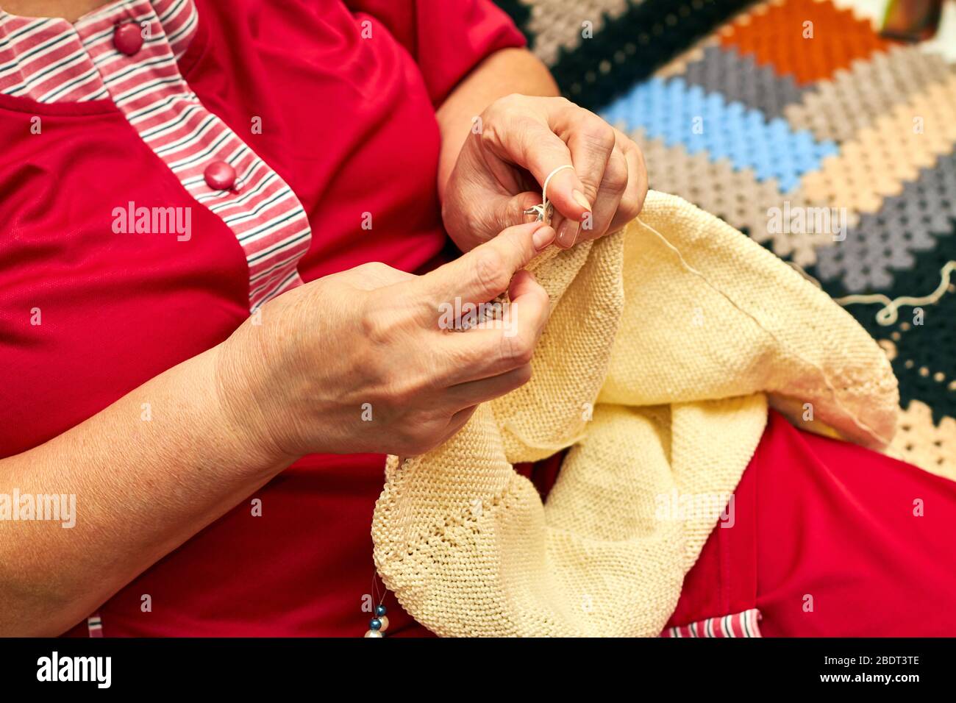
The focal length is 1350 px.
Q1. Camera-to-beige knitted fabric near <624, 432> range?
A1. approx. 69.1 centimeters

